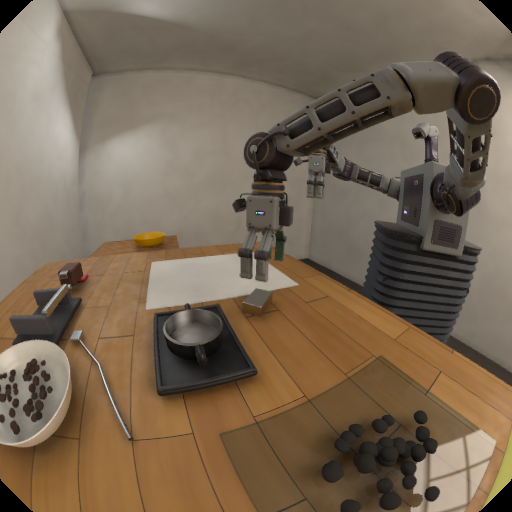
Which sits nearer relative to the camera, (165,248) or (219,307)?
(219,307)

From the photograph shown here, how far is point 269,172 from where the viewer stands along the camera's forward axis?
33.3cm

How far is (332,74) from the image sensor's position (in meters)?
1.636

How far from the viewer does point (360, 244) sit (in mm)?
2230

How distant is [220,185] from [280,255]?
2086mm

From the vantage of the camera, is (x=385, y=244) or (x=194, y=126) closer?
(x=385, y=244)

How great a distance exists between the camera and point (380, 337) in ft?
1.140

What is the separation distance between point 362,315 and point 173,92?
268.2 centimetres

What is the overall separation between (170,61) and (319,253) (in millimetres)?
3238

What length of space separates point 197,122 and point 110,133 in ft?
3.359

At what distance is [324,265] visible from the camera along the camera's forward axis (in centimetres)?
286.7

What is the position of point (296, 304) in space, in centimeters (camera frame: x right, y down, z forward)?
(9.9, 11.9, 48.4)

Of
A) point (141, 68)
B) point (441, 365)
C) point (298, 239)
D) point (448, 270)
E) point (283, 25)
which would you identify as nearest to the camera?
point (441, 365)

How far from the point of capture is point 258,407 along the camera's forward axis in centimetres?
22.0

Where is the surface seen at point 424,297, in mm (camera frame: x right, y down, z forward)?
(613, 151, 557)

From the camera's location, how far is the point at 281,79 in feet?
6.380

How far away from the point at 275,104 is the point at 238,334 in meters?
2.889

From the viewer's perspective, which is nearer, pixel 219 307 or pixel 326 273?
pixel 219 307

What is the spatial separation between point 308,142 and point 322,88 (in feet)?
9.374

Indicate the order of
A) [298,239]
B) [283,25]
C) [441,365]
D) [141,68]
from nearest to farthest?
[441,365]
[283,25]
[141,68]
[298,239]

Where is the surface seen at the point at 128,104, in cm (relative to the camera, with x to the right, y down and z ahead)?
(-143.2, -170.2, 153.3)

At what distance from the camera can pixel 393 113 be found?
206 mm

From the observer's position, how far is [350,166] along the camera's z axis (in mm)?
889
